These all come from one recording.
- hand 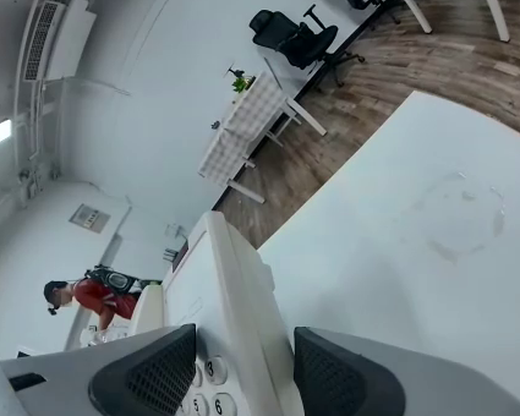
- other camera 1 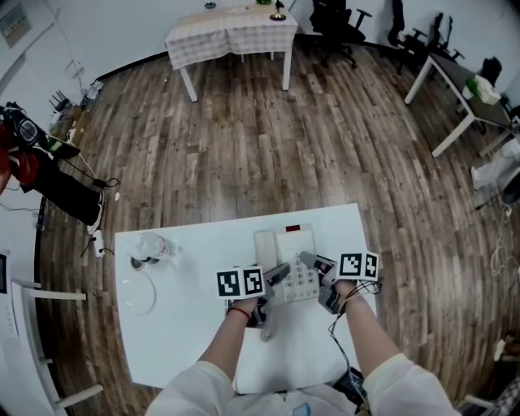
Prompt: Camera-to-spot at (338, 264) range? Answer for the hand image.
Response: 0.16 m

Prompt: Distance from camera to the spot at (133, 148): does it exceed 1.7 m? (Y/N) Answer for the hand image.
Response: Y

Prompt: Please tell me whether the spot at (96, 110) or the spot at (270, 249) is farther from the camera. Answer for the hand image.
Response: the spot at (96, 110)

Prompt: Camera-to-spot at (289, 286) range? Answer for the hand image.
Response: 0.19 m

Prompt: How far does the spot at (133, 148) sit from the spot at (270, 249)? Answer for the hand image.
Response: 3.08 m

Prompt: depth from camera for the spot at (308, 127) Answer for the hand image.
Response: 1.90 m

